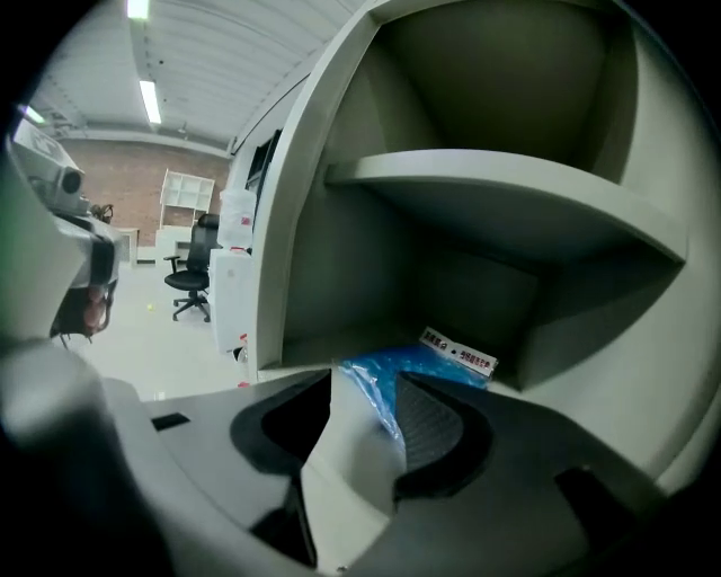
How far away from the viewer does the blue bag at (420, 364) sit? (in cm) 20.5 cm.
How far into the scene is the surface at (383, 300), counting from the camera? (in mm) 342 mm.
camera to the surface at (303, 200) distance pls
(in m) 0.120 m.
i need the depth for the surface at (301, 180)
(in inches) 4.5 in.
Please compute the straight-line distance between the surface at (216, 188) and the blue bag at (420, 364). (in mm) 4619 mm.
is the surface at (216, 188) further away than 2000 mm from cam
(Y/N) Y.
